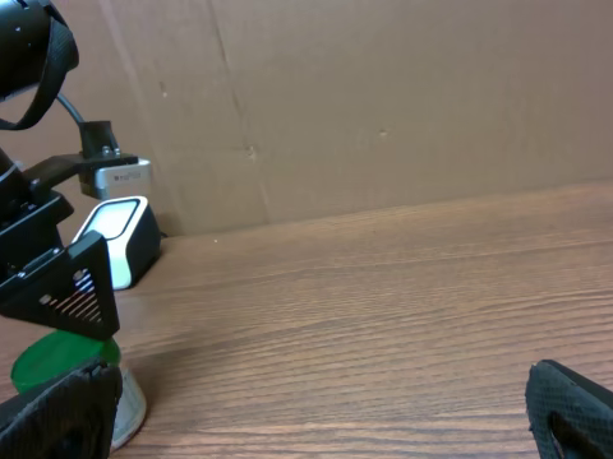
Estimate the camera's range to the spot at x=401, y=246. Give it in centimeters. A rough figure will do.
51 centimeters

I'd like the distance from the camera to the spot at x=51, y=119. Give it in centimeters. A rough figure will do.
64 centimeters

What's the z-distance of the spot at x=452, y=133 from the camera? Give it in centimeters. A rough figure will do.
57 centimeters

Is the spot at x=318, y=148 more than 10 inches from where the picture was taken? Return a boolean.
true

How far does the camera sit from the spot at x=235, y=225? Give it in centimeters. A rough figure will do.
68 centimeters

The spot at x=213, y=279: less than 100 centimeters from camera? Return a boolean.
true

